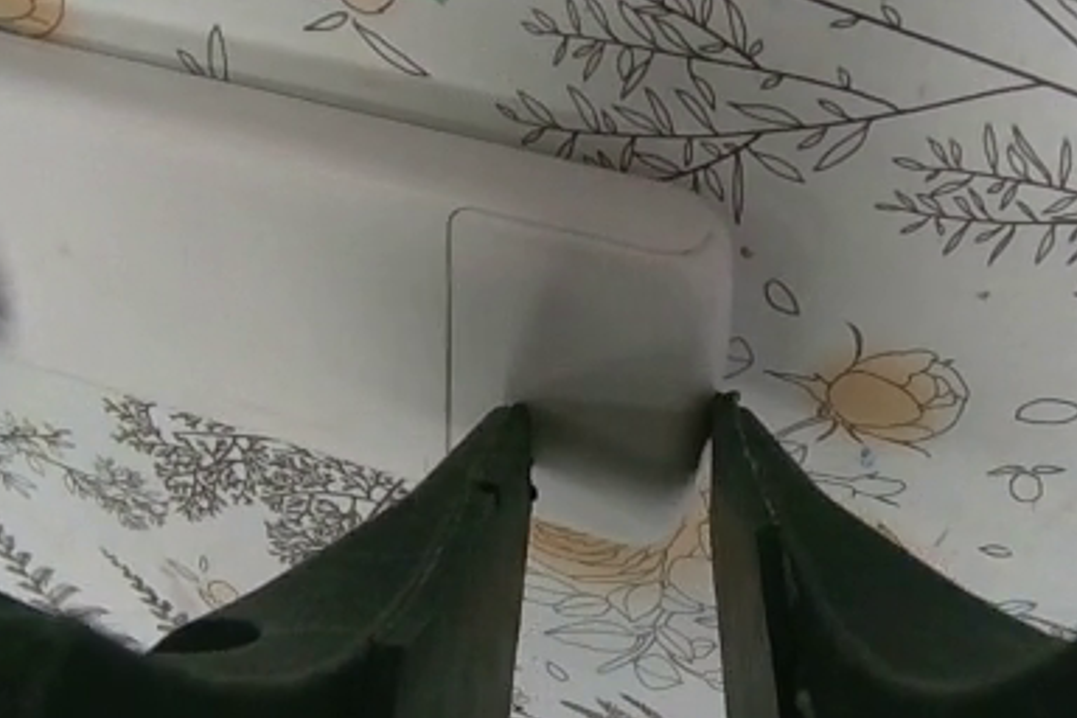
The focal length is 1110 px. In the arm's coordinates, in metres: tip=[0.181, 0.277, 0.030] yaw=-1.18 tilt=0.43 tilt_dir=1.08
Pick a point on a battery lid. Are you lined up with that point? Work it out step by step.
Battery lid: at (573, 293)
Spot straight below the gripper: (619, 431)
Gap right in the image ~ -0.005 m
Gap up in the image ~ 0.023 m
Image right, in the arm's axes = (cos(yaw), sin(yaw)) = (cos(-1.18), sin(-1.18)) = (0.381, -0.925)
Image up, in the arm's axes = (-sin(yaw), cos(yaw)) = (0.925, 0.381)
Move = gap right * image right + gap up * image up = -0.005 * (0.381, -0.925) + 0.023 * (0.925, 0.381) = (0.019, 0.013) m
Target = tip + move = (0.181, 0.277) + (0.019, 0.013) = (0.200, 0.290) m
Length of the move = sqrt(0.019**2 + 0.013**2) = 0.023 m
Lined up (within 0.02 m)? 0.023 >= 0.02, so no
